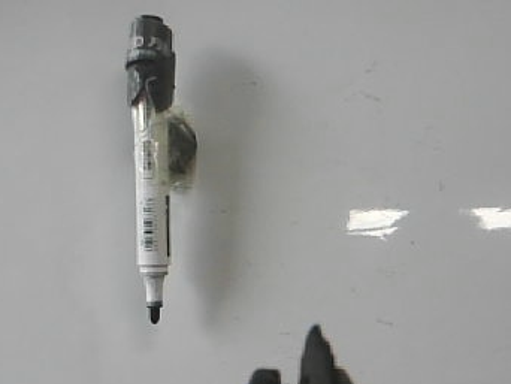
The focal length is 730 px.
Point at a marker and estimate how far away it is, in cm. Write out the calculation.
Pixel: (150, 59)
Opposite edges: (150, 15), (150, 319)
Apparent size = 319 - 15 = 304 px
Physical size ~ 13.1 cm
Depth = focal length * physical size / apparent size = 730 * 13.1 / 304 = 31.5 cm
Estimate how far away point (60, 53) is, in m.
0.34
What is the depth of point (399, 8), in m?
0.35
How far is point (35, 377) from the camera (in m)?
0.34
